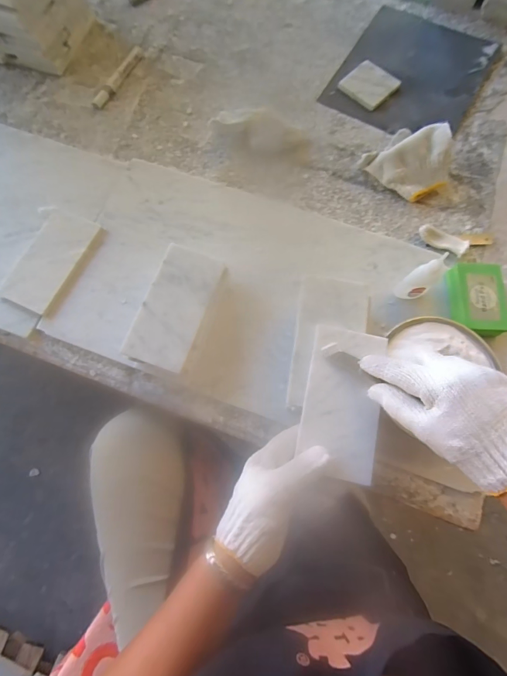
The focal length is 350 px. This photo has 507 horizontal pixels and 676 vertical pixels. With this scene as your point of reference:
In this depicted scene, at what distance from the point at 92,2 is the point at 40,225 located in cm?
49.0

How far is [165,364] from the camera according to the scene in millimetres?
412

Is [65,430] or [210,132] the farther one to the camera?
[65,430]

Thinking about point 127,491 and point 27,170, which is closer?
point 127,491

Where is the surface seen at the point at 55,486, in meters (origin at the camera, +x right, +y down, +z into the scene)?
(-0.704, 0.529, 1.242)

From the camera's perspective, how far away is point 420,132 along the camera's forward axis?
501 millimetres

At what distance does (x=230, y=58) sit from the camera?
61.8cm

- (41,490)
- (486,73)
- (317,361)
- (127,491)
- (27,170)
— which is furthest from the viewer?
(41,490)

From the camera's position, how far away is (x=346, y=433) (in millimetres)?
346

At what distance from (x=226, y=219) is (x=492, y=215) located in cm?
41.0

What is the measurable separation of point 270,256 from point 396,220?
7.92 inches

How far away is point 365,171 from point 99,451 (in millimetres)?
567

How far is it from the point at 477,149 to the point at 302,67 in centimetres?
32.4

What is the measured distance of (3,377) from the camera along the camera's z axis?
1.330 m

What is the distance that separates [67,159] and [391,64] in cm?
57.5

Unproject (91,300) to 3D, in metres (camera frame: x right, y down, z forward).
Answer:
(-0.227, -0.053, 0.487)

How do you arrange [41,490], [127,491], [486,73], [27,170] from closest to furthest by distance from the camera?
[127,491], [27,170], [486,73], [41,490]

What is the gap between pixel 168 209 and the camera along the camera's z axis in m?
0.523

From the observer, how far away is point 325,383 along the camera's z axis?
0.364 m

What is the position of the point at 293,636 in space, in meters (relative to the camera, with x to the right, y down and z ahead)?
(0.032, 0.239, 0.279)

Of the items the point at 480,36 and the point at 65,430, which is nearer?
the point at 480,36

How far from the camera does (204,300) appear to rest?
434 mm

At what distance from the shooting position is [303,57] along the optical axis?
0.610 meters
